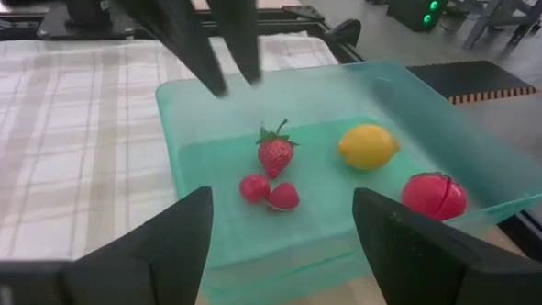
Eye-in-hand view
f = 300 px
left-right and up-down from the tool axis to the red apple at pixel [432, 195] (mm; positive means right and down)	[134, 55]
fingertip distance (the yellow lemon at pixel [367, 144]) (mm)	190
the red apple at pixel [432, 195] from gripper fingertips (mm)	183
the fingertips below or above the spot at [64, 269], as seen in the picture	above
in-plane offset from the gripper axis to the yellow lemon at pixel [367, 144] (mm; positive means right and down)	[96, 30]
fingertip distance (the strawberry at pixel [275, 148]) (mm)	158
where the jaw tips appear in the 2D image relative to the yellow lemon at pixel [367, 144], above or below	below
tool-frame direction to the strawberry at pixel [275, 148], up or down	down
